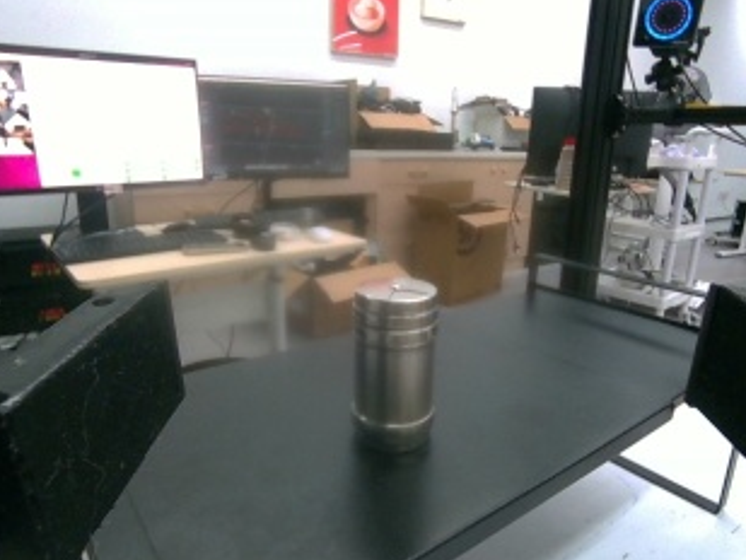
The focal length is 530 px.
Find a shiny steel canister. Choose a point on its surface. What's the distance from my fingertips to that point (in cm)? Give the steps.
Where the fingertips would meet: pixel (424, 315), depth ≈ 11.4 cm
Shiny steel canister: pixel (394, 302), depth ≈ 23.6 cm
Ahead = object depth - fingertip depth = 23.6 - 11.4 = 12.2 cm
Right of the fingertips ≈ -0.3 cm
Down from the fingertips ≈ 0.2 cm
Total distance = √(ahead² + right² + down²) = √(12.2² + (-0.3)² + 0.2²) = 12.2 cm
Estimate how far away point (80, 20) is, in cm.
246.1
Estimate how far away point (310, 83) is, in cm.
173.0
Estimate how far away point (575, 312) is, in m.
0.469
